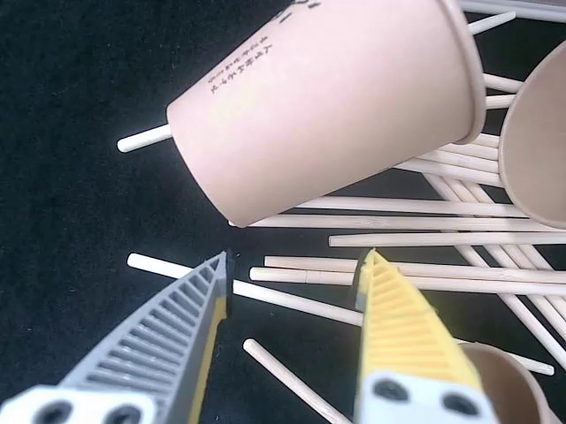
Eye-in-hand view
Input: I need to know which is nearer the camera, the paper cup seen at x=327, y=105 or the black worktop seen at x=72, y=132. Answer in a sentence.
Output: The paper cup is nearer.
Input: Please tell me the depth of the point at x=211, y=212 as seen from the camera. Answer in a sentence.
Output: It's roughly 181 millimetres from the lens.
Input: Need the closer of the point at x=380, y=41 and the point at x=341, y=355 to the camera. Answer in a sentence.
Output: The closer one is the point at x=380, y=41.
Input: From where this photo was taken, how far away is the point at x=203, y=237? Tell me briefly.
Output: About 180 millimetres from the camera.
Input: In terms of depth, which comes first from the camera: the point at x=288, y=64 or the point at x=278, y=335? Answer in a sentence.
Output: The point at x=288, y=64 is the nearer one.
Input: How far apart are the paper cup seen at x=327, y=105 and the black worktop seen at x=72, y=132 in real space, point to point? Answer in a sentence.
Output: I get 122 millimetres.
